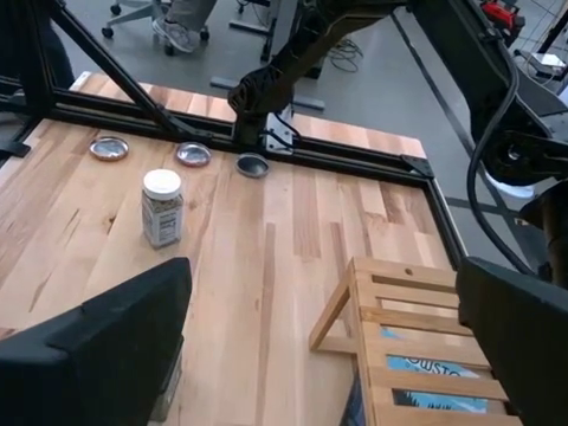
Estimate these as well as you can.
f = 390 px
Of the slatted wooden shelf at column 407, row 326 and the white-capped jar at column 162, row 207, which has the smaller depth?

The slatted wooden shelf

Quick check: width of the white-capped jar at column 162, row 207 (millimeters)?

~49 mm

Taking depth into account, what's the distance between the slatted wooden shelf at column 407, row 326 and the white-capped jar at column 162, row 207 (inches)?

~12.4 in

